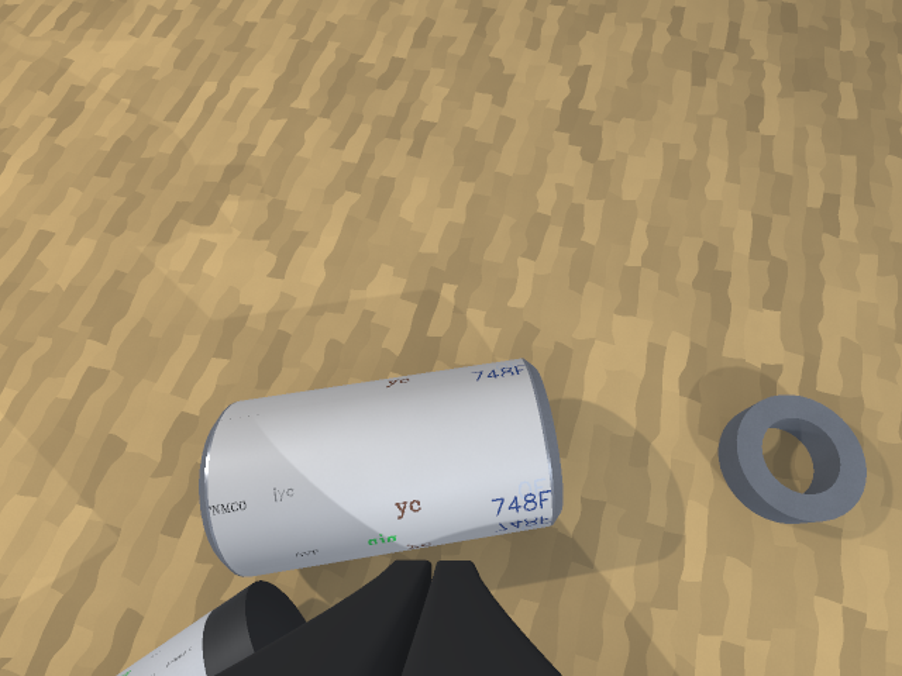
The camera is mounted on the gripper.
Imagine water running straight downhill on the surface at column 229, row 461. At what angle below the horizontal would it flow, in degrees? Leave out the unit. 4
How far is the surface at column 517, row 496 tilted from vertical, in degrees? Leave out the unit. 46
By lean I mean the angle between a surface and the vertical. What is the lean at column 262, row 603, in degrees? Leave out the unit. 0
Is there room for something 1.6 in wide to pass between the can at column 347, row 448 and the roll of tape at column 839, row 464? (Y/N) Y.
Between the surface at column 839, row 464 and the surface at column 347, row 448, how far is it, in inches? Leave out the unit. 7.9
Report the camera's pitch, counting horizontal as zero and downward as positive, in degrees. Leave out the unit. 67
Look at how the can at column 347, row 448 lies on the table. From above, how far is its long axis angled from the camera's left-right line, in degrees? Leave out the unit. 7
